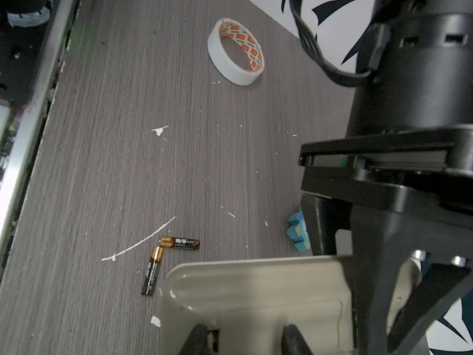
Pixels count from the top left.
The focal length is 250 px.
What is the remaining forward travel for the fingers to reach the white tape roll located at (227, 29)?
Approximately 40.1 centimetres.
I need to line up with the white tape roll. How far sideways?
Left by 2.6 centimetres.
Up or down, going by the wrist camera, to point the end effector at the white tape roll?
Up.
